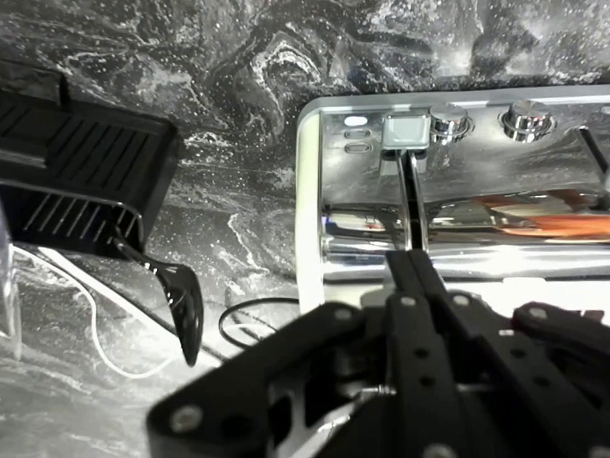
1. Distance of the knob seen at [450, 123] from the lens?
Around 32.0cm.
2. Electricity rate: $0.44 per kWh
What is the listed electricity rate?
The listed rate is $0.44 per kWh.
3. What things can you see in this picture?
There is a shiny silver appliance with knobs, a black slatted rack holding a black utensil, some cables, and a dark gripper on a marbled surface.
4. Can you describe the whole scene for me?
A black gripper reaches in from the bottom toward a shiny silver appliance on a grey marbled surface. To the left is a black slatted rack with a glossy black utensil sticking out, and black and white cables lie nearby.
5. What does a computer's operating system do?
It manages the computer's hardware and lets other programs run on it.
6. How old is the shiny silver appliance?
The photo doesn't show how old the appliance is, so I can't tell.
